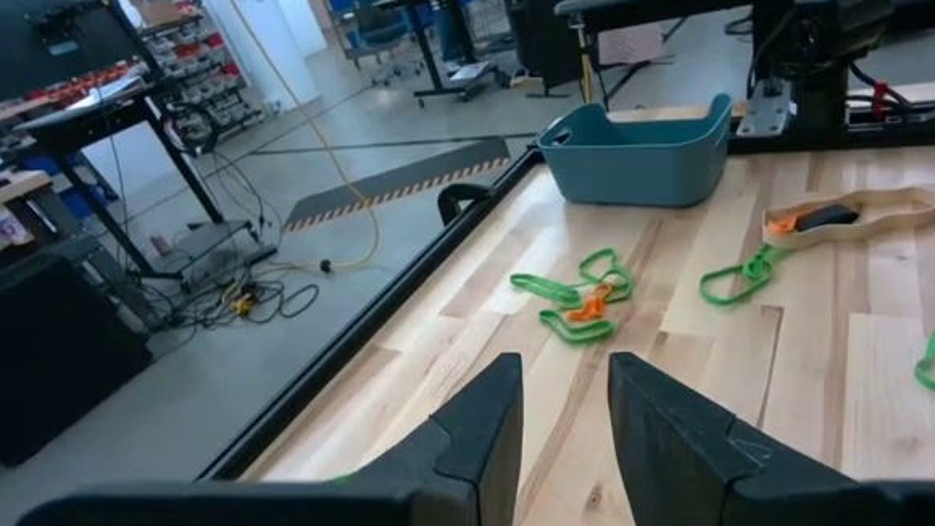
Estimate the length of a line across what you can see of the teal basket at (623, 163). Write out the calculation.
Physical span ≈ 19.4 cm
Edges: (546, 161), (727, 148)
Apparent span = √((727 - 546)² + (161 - 148)²) = 181 px
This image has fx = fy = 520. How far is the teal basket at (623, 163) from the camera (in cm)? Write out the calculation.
Depth = focal length · physical span / apparent span = 520 · 19.4 / 181 = 55.7 cm
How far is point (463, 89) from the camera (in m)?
4.669
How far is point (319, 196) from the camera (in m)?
3.572
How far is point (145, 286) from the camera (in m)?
2.783
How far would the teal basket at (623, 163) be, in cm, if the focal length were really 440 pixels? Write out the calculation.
Depth = focal length · physical span / apparent span = 440 · 19.4 / 181 = 47.2 cm
